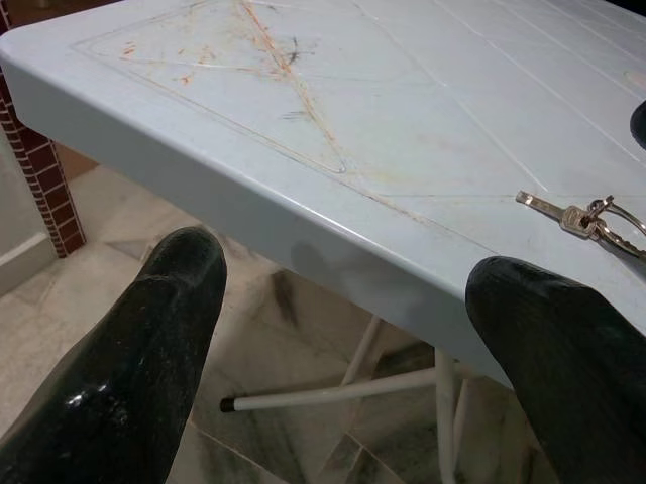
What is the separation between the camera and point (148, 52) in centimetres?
25.1

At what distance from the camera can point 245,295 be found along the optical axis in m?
0.96

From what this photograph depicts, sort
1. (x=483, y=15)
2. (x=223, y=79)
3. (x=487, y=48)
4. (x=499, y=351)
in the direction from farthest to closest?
(x=483, y=15), (x=487, y=48), (x=223, y=79), (x=499, y=351)

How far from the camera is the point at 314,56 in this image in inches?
11.55

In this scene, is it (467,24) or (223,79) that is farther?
(467,24)

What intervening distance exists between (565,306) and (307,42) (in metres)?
0.29

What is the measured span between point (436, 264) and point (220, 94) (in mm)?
156

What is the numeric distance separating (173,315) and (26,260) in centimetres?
100.0

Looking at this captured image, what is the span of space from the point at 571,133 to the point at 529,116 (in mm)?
33

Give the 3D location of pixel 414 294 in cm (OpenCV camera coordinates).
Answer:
(3.9, 2.3, 18.1)

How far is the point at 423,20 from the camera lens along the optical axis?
1.305 feet

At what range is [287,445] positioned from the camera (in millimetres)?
807

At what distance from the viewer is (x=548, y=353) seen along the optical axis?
0.236ft

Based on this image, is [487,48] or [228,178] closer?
[228,178]

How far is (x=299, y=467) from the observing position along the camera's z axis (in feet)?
2.59

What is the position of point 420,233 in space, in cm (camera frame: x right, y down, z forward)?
(4.5, -0.4, 19.5)

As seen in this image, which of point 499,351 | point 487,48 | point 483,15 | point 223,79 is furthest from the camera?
point 483,15

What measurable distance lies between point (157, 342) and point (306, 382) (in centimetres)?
85.5

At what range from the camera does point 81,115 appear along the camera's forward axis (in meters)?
0.21

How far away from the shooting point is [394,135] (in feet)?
0.81

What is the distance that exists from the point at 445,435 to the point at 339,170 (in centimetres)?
55.3

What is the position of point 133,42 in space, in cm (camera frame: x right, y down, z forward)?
(-12.0, -12.4, 25.4)

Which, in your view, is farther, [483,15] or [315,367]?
[315,367]
